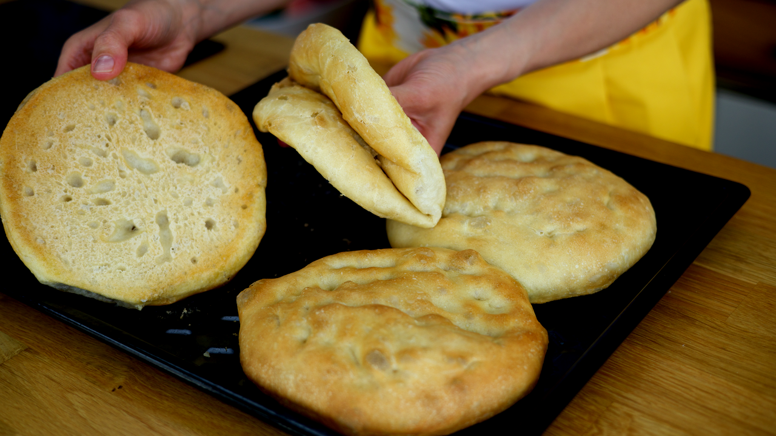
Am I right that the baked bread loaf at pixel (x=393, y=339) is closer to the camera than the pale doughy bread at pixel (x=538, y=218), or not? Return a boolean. true
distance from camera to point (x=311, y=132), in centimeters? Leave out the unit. 60.0
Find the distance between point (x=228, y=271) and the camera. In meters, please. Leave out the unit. 0.624
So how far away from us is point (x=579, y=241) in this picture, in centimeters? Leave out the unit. 62.5
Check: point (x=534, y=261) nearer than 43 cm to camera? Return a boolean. false
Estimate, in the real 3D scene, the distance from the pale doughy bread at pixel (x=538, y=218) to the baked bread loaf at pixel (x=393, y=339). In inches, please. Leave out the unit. 7.1
